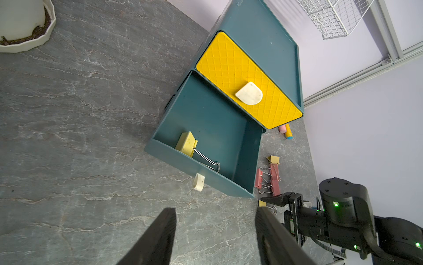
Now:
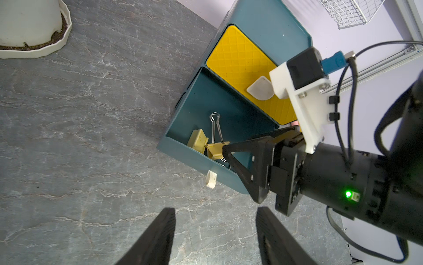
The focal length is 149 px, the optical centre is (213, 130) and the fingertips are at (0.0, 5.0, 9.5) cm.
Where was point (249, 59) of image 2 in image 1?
[238, 65]
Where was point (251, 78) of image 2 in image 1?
[240, 83]
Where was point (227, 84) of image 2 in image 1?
[217, 88]
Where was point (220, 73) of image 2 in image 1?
[210, 77]
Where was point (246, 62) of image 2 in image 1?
[235, 68]
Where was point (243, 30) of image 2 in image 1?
[232, 37]
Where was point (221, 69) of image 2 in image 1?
[211, 74]
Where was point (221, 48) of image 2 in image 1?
[210, 53]
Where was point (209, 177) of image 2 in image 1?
[197, 179]
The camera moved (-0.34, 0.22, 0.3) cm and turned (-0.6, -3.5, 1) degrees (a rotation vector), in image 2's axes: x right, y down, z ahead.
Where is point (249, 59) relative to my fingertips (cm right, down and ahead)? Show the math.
In image 1: (238, 65)
Lens distortion: small
Corrected for the turn = (238, 65) rotated by (0.6, 3.5, -1) degrees = (246, 62)
Disparity in x = 246 - 249 = -3 px, too small to triangulate
Depth ≈ 20.4 cm
Right of the camera ≈ 5.0 cm
Down from the camera ≈ -9.1 cm
From the fingertips = (right, down, depth) - fingertips = (5.0, -9.1, 20.4) - (0.0, 5.0, 9.5) = (5.0, -14.1, 10.9) cm
Between the fingers? no
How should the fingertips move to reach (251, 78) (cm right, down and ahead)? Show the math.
In image 1: (240, 83)
Lens distortion: small
Corrected for the turn = (240, 83) rotated by (0.6, 3.5, -1) degrees = (249, 80)
Disparity in x = 249 - 251 = -2 px, too small to triangulate
Depth ≈ 22.4 cm
Right of the camera ≈ 5.8 cm
Down from the camera ≈ -7.4 cm
From the fingertips = (right, down, depth) - fingertips = (5.8, -7.4, 22.4) - (0.0, 5.0, 9.5) = (5.8, -12.4, 12.9) cm
Between the fingers? no
